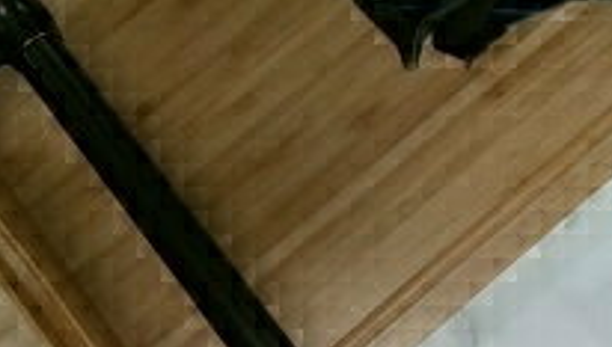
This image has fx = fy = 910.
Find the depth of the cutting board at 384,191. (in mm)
It's roughly 429 millimetres from the lens.

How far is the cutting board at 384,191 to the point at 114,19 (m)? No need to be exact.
0.16 metres or so.

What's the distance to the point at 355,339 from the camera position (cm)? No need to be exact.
41 centimetres, roughly.

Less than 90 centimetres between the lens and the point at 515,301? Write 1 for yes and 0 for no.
1

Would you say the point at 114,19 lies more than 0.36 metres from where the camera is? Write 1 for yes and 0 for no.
1

